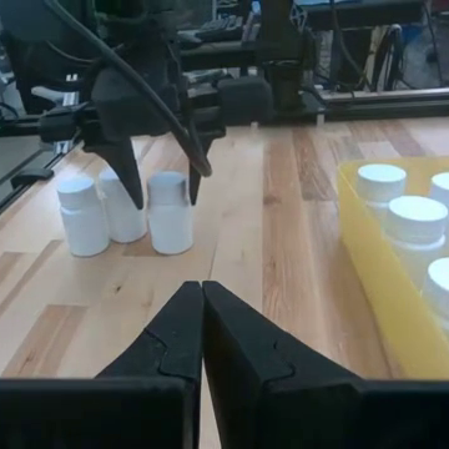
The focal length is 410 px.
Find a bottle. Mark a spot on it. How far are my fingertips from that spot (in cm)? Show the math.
Where the fingertips would meet: at (204, 295), depth ≈ 10.9 cm
Bottle: at (170, 213), depth ≈ 36.4 cm
Forward = object depth − fingertip depth = 36.4 − 10.9 = 25.5 cm
Right of the fingertips ≈ -0.6 cm
Down from the fingertips ≈ -3.0 cm
Total distance = √(forward² + right² + down²) = √(25.5² + (-0.6)² + (-3.0)²) = 25.7 cm
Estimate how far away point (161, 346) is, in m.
0.069
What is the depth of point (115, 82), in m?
0.260
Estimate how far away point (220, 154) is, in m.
0.602
